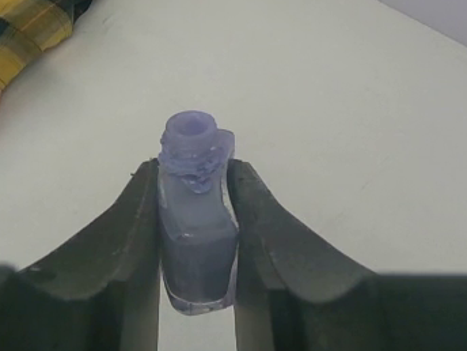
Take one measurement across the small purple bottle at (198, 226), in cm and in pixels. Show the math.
Physical span ~ 4.7 cm
Endpoints: (194, 111), (202, 311)
Span in the image = sqrt((202 - 194)**2 + (311 - 111)**2) = 200 px
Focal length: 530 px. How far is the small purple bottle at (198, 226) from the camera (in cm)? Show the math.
Distance = focal length * physical span / span in the image = 530 * 4.7 / 200 = 12.5 cm
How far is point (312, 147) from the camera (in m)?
0.476
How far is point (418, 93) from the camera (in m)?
0.509
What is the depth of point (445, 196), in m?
0.442
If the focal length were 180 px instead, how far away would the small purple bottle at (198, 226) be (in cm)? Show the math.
Distance = focal length * physical span / span in the image = 180 * 4.7 / 200 = 4.2 cm
